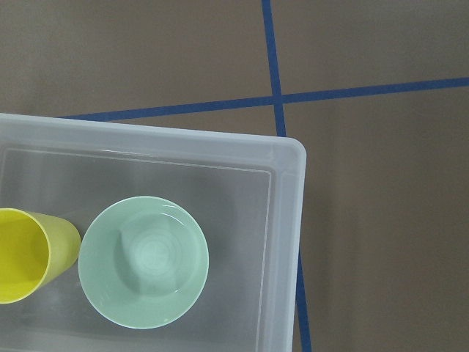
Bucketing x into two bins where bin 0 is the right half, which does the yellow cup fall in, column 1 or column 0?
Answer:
column 1
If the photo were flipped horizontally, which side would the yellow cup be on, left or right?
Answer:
right
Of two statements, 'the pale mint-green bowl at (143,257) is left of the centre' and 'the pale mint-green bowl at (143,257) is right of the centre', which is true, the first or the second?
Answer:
the first
